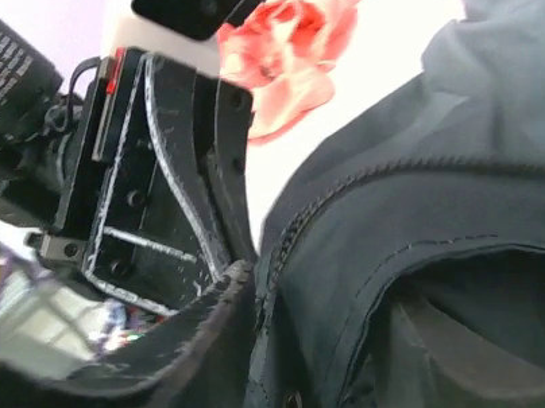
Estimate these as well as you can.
greater camera distance (point (78, 135), point (12, 194)):
point (12, 194)
depth reading for point (15, 142):
10.9 in
less depth (point (386, 327) vs point (205, 22)):
point (386, 327)
